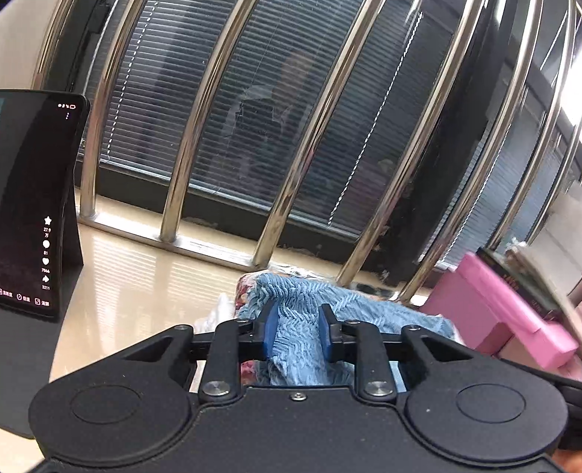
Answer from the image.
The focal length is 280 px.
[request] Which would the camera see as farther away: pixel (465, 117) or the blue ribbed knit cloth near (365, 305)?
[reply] Pixel (465, 117).
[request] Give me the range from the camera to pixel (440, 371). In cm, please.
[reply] 6 centimeters.
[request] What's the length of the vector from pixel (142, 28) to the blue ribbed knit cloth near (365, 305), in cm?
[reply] 42 centimeters.
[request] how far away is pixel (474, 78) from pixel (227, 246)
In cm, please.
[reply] 47 centimeters.
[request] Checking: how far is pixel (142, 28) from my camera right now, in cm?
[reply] 25 centimeters.
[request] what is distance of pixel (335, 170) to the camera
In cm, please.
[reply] 39 centimeters.
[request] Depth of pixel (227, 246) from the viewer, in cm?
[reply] 38 centimeters.
